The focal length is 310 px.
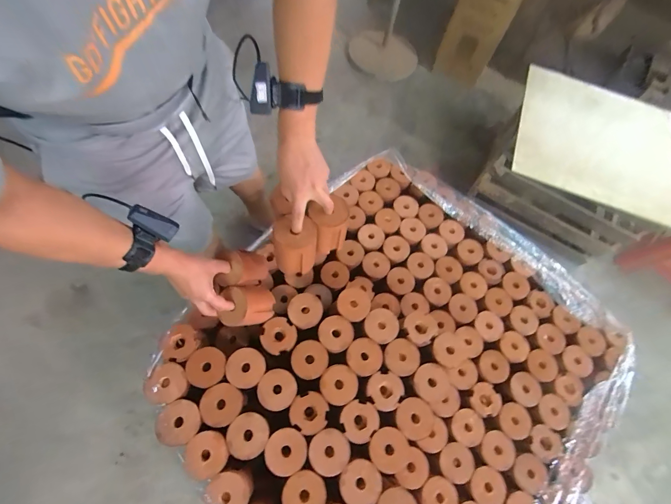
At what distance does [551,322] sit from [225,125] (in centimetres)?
95.0

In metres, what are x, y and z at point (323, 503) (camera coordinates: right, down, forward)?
(-0.022, 0.453, 0.563)

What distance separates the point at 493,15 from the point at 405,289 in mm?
1370

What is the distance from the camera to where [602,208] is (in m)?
1.193

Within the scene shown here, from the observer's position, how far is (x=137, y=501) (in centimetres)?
88.7

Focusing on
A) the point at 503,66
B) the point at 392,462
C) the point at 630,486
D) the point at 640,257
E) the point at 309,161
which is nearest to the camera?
the point at 309,161

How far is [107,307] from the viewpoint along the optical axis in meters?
1.140

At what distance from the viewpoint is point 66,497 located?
84.9 cm

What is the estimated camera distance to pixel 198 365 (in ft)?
2.083

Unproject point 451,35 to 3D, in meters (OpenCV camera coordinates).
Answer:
(0.548, -1.024, 1.483)

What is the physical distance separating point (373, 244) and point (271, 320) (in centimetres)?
36.1

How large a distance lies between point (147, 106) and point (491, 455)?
0.919 m

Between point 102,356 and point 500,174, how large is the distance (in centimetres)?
156.2

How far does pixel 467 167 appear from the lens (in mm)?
1544

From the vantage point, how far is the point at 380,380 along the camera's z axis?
66.1 centimetres

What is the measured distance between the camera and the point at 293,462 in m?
0.586

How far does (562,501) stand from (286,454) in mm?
611

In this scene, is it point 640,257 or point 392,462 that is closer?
point 392,462

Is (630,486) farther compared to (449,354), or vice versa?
(630,486)

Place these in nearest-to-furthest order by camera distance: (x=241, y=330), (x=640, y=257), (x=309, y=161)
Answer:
(x=309, y=161) < (x=241, y=330) < (x=640, y=257)

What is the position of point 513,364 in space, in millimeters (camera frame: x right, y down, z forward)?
(448, 283, 788)

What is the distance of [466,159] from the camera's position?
1556 millimetres

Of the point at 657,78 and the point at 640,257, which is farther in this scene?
the point at 657,78
